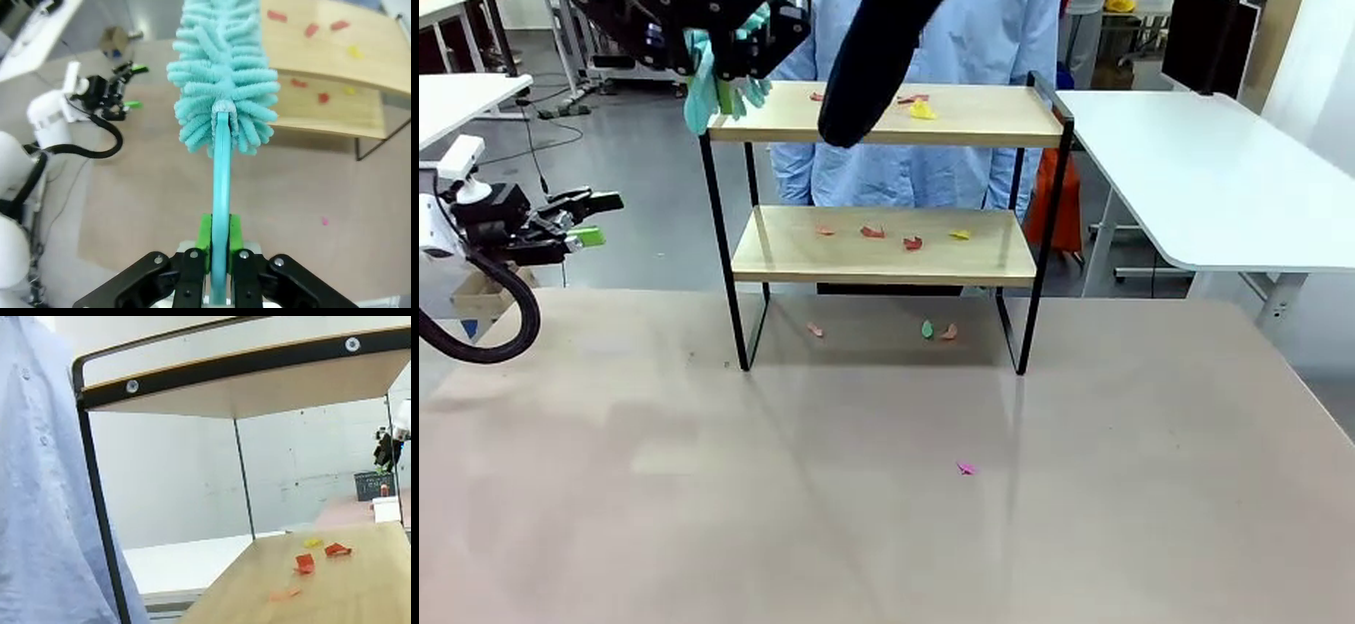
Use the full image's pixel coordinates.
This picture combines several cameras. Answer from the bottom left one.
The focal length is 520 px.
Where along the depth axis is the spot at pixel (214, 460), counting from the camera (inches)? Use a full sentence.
The estimated depth of the spot at pixel (214, 460) from the camera is 144.6 in.

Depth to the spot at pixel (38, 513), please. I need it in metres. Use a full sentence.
Looking through the camera, the spot at pixel (38, 513) is about 0.508 m away.

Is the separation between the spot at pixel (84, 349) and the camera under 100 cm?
no

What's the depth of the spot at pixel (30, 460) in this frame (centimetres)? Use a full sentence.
The range from the camera to the spot at pixel (30, 460) is 51.2 cm.

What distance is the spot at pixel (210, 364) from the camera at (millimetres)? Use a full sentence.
The spot at pixel (210, 364) is at a depth of 304 mm.

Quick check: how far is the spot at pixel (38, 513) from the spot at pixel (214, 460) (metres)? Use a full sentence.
The actual distance between the spot at pixel (38, 513) and the spot at pixel (214, 460) is close to 3.175 m.

